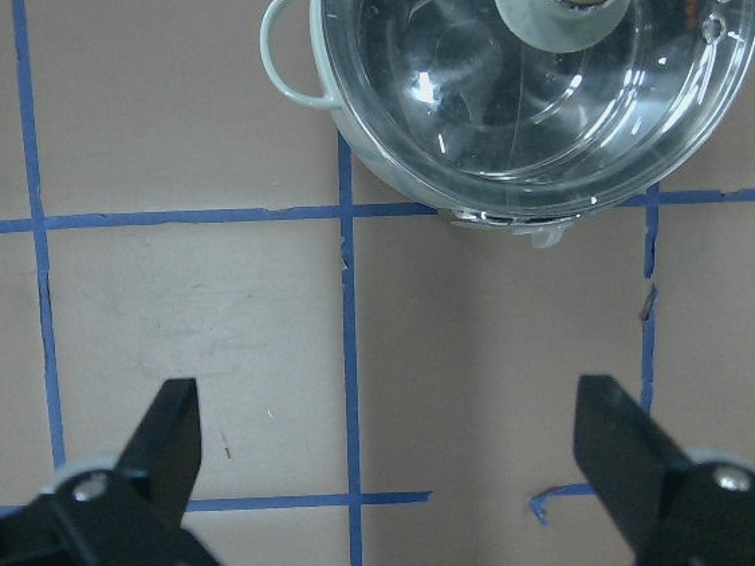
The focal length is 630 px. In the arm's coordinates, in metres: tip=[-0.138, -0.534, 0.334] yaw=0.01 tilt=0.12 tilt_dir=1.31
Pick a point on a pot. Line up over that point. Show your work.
Pot: at (522, 73)
Spot straight below the gripper: (352, 253)
Offset right in the image ≈ 0.117 m
Offset up in the image ≈ 0.127 m
Image right, in the arm's axes = (cos(yaw), sin(yaw)) = (cos(0.01), sin(0.01)) = (1.000, 0.010)
Image up, in the arm's axes = (-sin(yaw), cos(yaw)) = (-0.010, 1.000)
Move = offset right · image right + offset up · image up = 0.117 · (1.000, 0.010) + 0.127 · (-0.010, 1.000) = (0.116, 0.128) m
Goal = tip + move = (-0.138, -0.534) + (0.116, 0.128) = (-0.022, -0.406) m
Distance to move = √(0.116² + 0.128²) = 0.173 m
Lined up before moving (within 0.02 m)? 0.173 ≥ 0.02, so no
